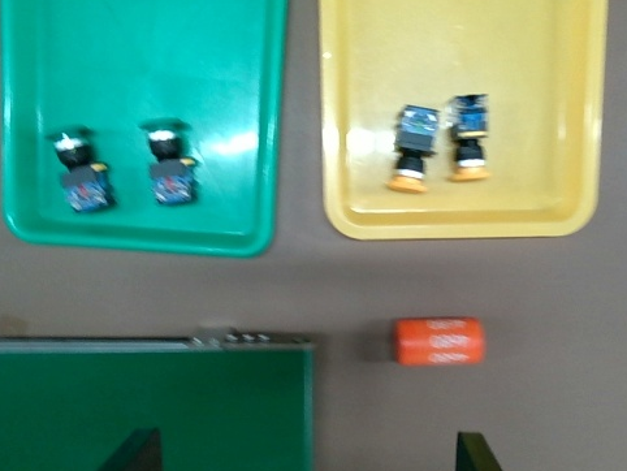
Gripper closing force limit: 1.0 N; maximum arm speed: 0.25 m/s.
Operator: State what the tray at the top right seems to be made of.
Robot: It seems to be made of smooth, glossy plastic.
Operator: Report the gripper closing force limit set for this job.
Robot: 1.0 N
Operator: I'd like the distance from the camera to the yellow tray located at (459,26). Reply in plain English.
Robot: Seen from the camera, the yellow tray located at (459,26) lies at a depth of 49.1 cm.
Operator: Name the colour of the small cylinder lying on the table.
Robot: Orange-red
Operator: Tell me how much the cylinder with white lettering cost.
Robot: I can't tell what the cylinder cost from a photo.
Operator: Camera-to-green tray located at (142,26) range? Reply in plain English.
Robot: The green tray located at (142,26) has a depth from the camera of 49.8 cm.
